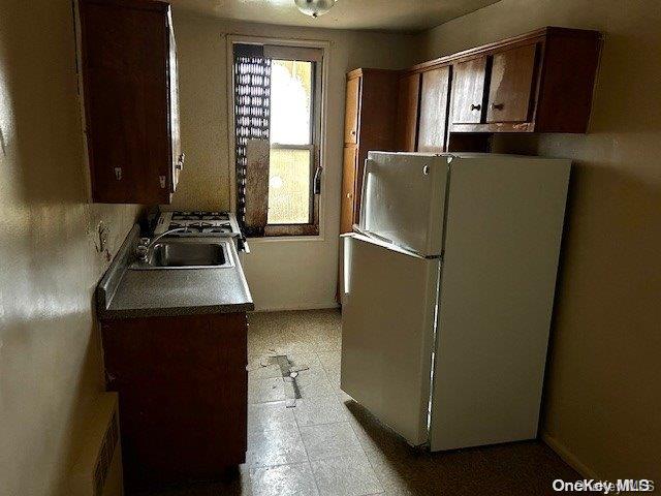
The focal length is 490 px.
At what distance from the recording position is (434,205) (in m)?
2.16

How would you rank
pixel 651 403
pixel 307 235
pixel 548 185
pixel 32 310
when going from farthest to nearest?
1. pixel 307 235
2. pixel 548 185
3. pixel 651 403
4. pixel 32 310

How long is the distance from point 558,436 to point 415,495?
840 millimetres

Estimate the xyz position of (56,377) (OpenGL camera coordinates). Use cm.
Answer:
(-74, -35, -134)

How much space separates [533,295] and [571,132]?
770 mm

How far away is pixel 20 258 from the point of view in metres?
1.10

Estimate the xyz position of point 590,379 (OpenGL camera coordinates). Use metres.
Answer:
(1.19, -0.60, -2.25)

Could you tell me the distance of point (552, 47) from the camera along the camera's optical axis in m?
2.11

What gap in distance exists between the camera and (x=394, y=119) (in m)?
3.85

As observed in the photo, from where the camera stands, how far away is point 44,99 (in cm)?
134

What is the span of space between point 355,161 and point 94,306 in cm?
249

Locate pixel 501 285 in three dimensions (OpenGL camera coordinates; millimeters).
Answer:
(811, -179, -2340)

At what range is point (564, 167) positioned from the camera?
228 cm

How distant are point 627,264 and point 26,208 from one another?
7.01 feet

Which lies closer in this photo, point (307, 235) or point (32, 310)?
point (32, 310)

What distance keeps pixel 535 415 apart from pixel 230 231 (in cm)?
214

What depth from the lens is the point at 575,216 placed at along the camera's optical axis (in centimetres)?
233

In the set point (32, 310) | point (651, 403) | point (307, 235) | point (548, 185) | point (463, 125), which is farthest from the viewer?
point (307, 235)

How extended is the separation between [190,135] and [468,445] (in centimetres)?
293

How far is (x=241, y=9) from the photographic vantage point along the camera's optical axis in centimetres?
336

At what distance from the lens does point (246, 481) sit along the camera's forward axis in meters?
2.18

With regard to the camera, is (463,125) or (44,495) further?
(463,125)

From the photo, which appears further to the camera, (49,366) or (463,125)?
(463,125)
